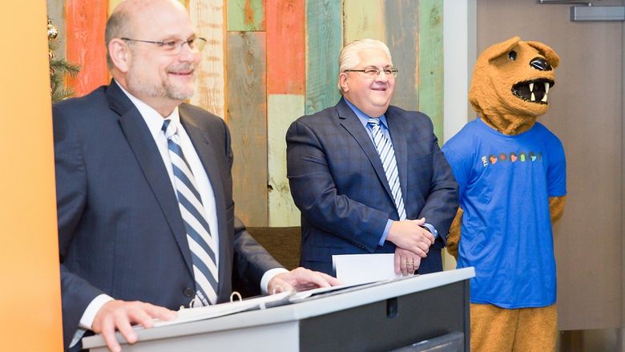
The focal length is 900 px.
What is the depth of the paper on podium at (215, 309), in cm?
140.3
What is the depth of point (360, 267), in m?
3.129
